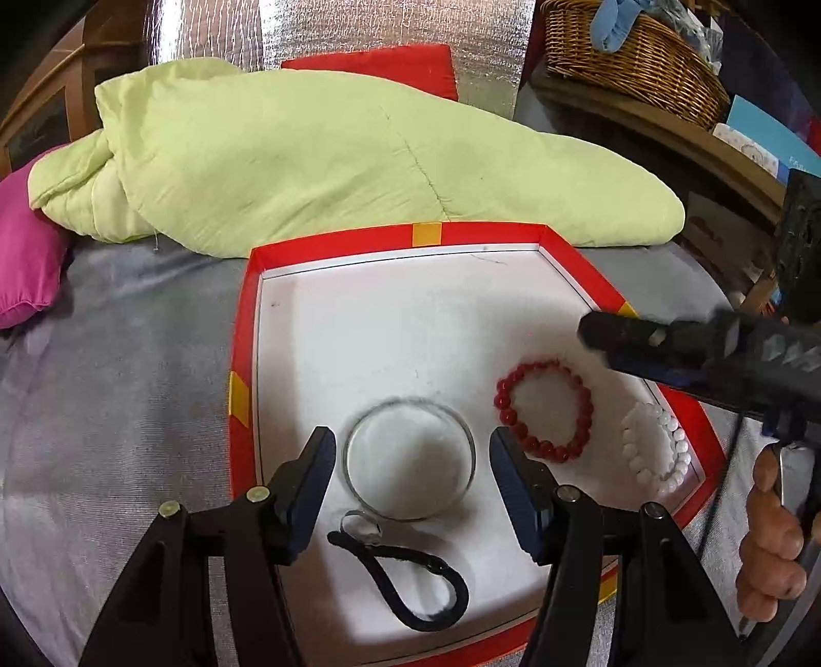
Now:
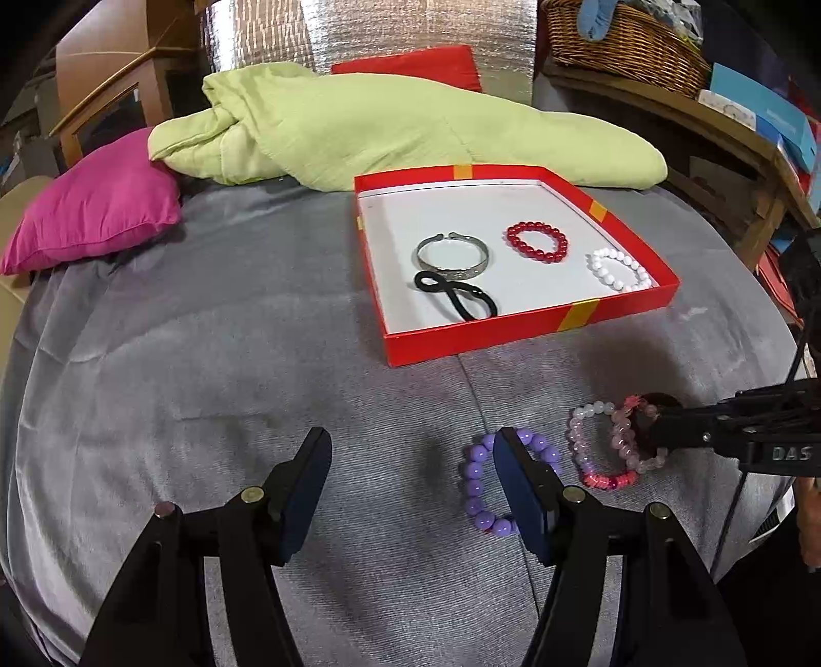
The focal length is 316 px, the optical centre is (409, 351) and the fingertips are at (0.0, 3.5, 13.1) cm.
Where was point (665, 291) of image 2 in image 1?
[709, 484]
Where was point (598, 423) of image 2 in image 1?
out of view
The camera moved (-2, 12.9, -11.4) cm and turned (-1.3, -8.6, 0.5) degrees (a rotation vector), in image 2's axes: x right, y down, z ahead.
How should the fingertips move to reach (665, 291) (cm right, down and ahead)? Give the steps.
In image 1: (709, 484)
Lens distortion: too large to triangulate
Estimated depth ≈ 20.2 cm
Right of the camera ≈ 22.1 cm
Down from the camera ≈ -5.3 cm
Offset = (right, down, depth) - fingertips = (22.1, -5.3, 20.2) - (0.0, 3.5, 13.1) = (22.1, -8.8, 7.1) cm
If I closed now, would that point be between the fingertips? no
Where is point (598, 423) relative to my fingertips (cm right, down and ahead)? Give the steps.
In image 1: out of view, so can't triangulate
Estimated depth ≈ 16.4 cm
Right of the camera ≈ 11.5 cm
Down from the camera ≈ 4.3 cm
Offset = (right, down, depth) - fingertips = (11.5, 4.3, 16.4) - (0.0, 3.5, 13.1) = (11.5, 0.8, 3.3) cm
If I closed now, would that point be between the fingertips? no
